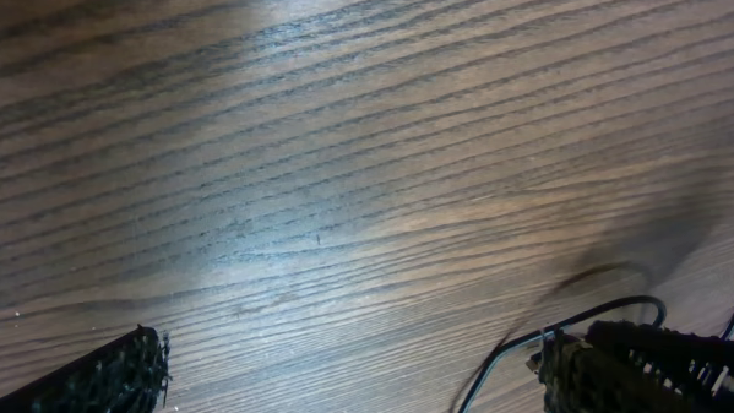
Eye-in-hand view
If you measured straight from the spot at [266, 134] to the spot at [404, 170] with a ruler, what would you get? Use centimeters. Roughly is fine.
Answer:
6
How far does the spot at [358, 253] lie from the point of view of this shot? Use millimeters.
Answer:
189
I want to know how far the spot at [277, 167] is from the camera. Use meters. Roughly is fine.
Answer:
0.16
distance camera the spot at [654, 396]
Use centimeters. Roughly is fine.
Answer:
7
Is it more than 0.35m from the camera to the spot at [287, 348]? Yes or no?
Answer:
no
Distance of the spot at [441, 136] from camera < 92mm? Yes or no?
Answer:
no
